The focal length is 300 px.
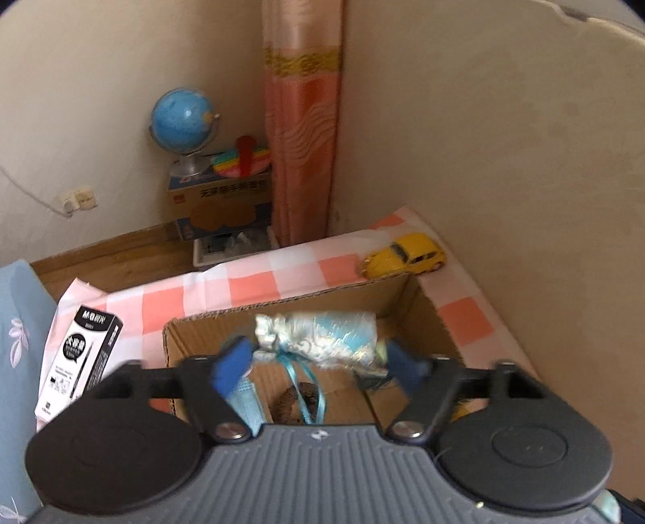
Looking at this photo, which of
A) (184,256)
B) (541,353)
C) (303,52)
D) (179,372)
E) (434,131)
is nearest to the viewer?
(179,372)

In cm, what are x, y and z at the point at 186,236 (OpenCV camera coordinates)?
(-44.6, -11.9, 94.2)

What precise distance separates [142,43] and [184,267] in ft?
2.764

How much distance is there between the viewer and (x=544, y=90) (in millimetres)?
190

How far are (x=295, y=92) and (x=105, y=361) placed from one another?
60.1 cm

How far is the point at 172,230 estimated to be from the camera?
1.139m

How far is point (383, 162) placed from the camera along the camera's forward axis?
0.533 meters

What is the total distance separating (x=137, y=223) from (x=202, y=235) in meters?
0.376

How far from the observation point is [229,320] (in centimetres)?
24.2

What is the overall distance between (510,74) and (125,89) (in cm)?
104.0

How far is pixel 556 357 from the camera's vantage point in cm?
24.5

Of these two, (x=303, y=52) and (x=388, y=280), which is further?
(x=303, y=52)

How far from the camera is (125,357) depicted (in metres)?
0.270

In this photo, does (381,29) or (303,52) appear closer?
(381,29)

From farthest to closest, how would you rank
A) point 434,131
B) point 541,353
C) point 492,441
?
point 434,131
point 541,353
point 492,441

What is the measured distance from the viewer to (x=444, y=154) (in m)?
0.372

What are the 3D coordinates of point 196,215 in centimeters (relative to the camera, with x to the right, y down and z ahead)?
(-39.2, -17.9, 89.2)

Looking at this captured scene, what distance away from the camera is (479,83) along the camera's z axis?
26.8cm

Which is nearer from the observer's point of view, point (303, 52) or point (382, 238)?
point (382, 238)

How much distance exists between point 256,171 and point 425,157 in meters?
0.584

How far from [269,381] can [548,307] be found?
0.989 feet

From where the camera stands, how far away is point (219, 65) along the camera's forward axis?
0.774m

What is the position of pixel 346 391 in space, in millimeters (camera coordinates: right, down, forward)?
(26, 111, 261)
